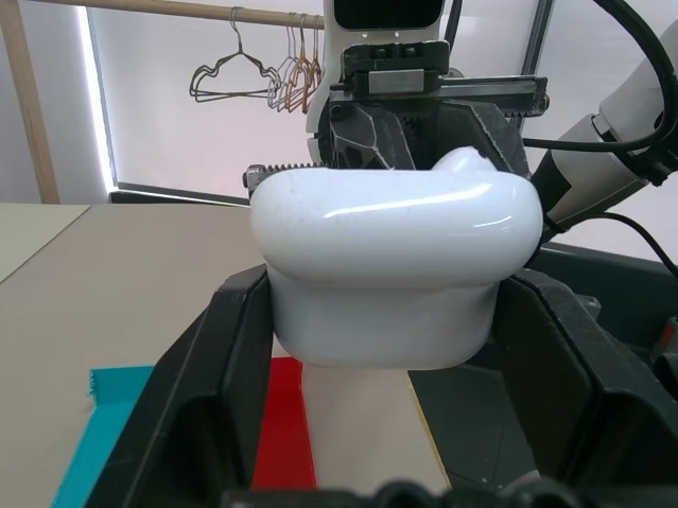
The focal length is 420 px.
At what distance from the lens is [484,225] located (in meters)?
0.073

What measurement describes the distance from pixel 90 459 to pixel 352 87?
0.917 ft

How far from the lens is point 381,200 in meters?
0.075

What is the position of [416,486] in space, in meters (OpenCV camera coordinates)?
(0.010, 0.031, 0.055)

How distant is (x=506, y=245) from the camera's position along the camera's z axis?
7.4 centimetres

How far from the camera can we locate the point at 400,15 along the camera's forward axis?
15.6cm

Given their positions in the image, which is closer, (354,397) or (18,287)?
(354,397)

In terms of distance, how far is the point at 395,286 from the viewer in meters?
0.083

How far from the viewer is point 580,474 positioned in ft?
0.220

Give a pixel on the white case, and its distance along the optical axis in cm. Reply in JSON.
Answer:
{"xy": [392, 260], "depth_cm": 7.5}

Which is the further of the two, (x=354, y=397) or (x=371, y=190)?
(x=354, y=397)

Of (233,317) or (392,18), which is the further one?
(392,18)

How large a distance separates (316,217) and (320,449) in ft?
0.823

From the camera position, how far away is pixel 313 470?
0.864ft

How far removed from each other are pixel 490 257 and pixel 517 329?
0.74 inches

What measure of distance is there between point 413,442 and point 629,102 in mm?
267

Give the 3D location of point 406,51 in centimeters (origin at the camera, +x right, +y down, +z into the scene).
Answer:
(2.5, -7.5, 15.4)

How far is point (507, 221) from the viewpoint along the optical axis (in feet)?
0.243
